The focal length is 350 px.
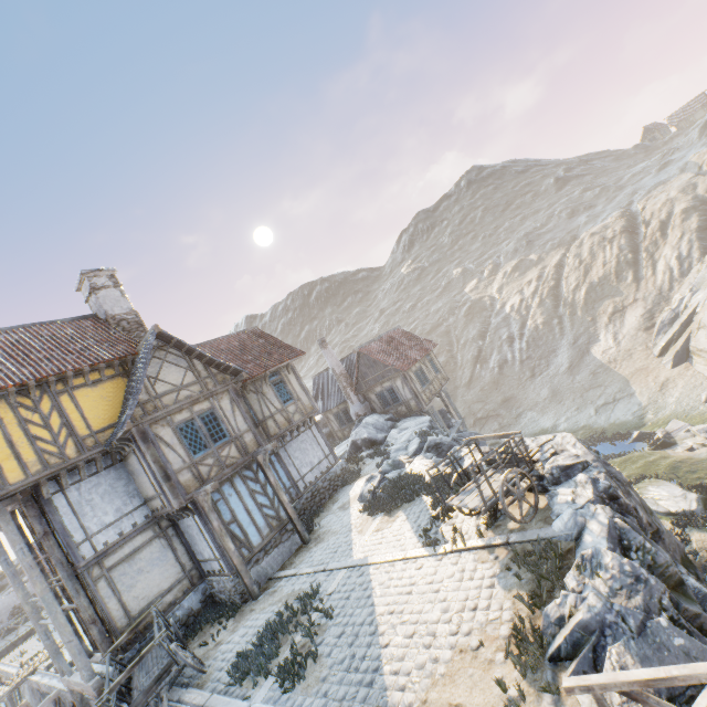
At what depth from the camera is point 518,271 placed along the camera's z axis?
62250mm

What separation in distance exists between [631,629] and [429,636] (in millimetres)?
3425

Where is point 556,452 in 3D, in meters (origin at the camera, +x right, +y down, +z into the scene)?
(5.49, 2.68, 9.57)

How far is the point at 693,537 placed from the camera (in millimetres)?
14055

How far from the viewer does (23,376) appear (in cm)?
1150

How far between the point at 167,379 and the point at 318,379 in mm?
18799

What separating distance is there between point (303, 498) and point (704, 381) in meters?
29.0

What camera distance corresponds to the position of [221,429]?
45.0 ft

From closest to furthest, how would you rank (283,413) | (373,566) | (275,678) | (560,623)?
(560,623), (275,678), (373,566), (283,413)

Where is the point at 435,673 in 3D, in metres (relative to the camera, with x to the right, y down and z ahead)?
(1.36, 5.30, 5.86)

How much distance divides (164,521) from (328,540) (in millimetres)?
6182

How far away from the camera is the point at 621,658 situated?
4410mm

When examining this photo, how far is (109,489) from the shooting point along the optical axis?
12.4 m

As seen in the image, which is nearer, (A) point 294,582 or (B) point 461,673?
(B) point 461,673

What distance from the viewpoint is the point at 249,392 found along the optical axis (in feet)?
54.0

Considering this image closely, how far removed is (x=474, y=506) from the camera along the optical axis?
805 centimetres

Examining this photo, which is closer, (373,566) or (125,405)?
(373,566)

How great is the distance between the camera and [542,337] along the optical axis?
4422cm

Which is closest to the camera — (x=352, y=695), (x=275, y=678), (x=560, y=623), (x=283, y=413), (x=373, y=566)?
(x=560, y=623)

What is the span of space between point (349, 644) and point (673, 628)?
5798 millimetres

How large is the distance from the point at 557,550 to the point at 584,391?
108 ft

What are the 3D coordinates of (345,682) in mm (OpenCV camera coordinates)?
(-157, 6221, 6691)

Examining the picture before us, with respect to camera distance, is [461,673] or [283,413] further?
[283,413]
